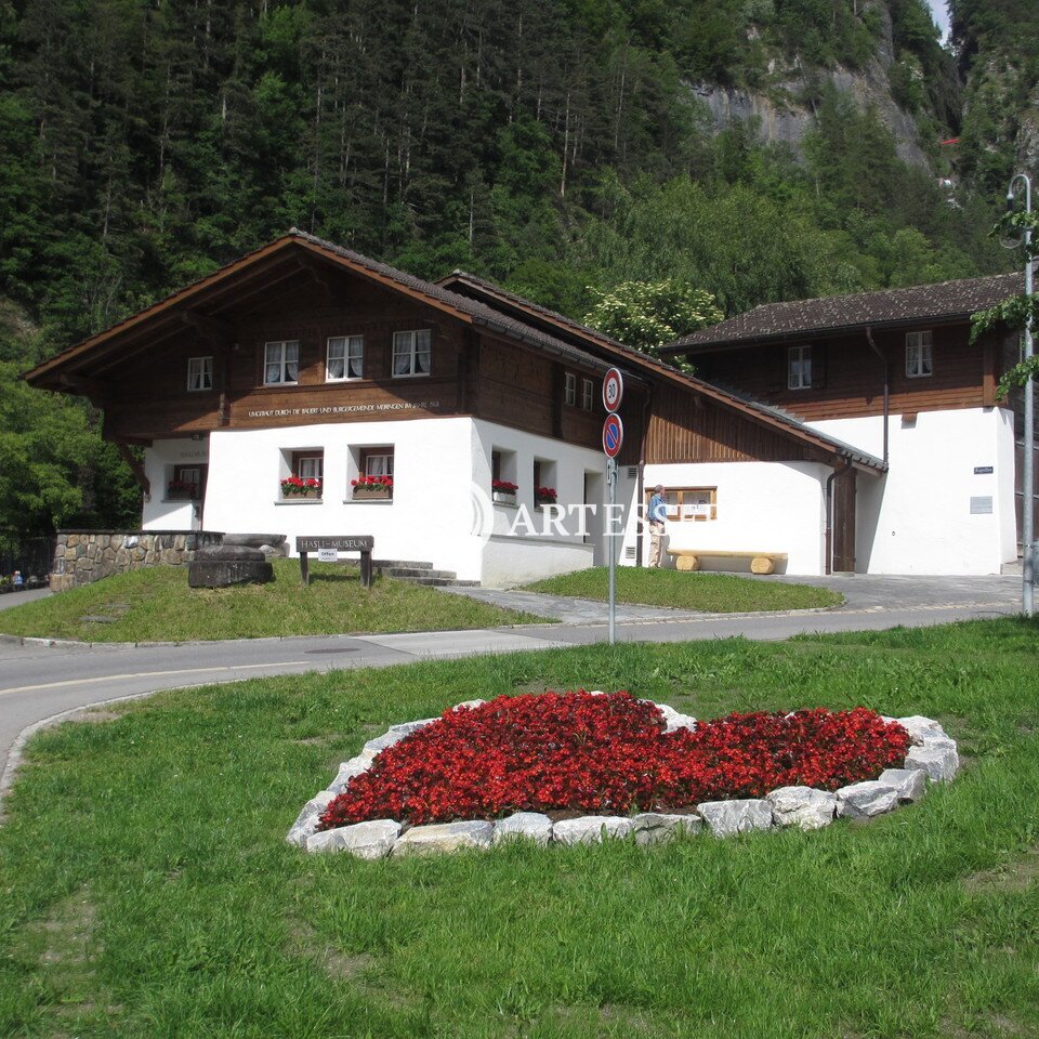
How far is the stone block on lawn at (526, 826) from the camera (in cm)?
604.7
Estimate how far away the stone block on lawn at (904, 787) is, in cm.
662.1
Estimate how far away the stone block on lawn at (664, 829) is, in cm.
613.3
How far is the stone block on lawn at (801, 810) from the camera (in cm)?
632.0
